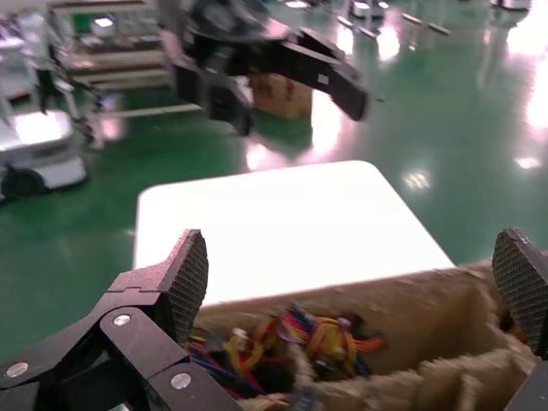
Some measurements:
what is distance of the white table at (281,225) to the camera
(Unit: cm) The depth is 87.0 cm.
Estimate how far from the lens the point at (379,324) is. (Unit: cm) Depth: 40.5 cm.
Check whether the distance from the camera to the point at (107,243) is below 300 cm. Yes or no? Yes.
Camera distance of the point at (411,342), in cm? The camera is 43.0 cm from the point at (411,342).
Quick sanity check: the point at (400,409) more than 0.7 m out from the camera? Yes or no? No.
